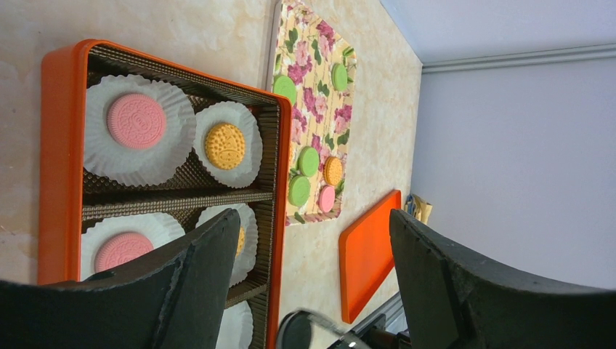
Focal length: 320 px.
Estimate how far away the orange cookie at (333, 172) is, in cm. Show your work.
Real size ≈ 4.7 cm
Opposite edges: (333, 156), (333, 185)
Size in pixels = 185 - 156 = 29 px
Depth = focal length × real size / size in pixels = 320 × 4.7 / 29 = 51.9 cm
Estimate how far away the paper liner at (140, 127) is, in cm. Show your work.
Real size ≈ 8.3 cm
Opposite edges: (137, 184), (143, 77)
Size in pixels = √((143 - 137)² + (184 - 77)²) = 107 px
Depth = focal length × real size / size in pixels = 320 × 8.3 / 107 = 24.8 cm
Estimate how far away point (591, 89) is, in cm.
79.4
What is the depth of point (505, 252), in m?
0.870
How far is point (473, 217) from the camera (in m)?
0.922
